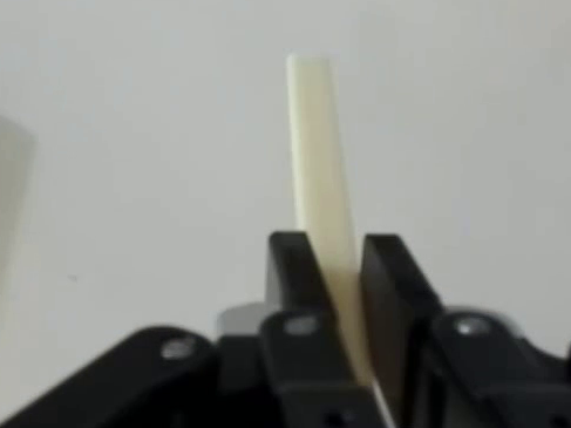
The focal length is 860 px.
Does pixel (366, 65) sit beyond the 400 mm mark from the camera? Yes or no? no
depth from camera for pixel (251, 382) approx. 122 mm
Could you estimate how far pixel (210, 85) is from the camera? approx. 272 mm
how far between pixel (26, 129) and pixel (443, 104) approx. 132 mm
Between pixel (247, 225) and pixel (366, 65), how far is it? approx. 70 mm
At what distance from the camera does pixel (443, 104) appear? approx. 283 mm
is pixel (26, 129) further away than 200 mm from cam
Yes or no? yes
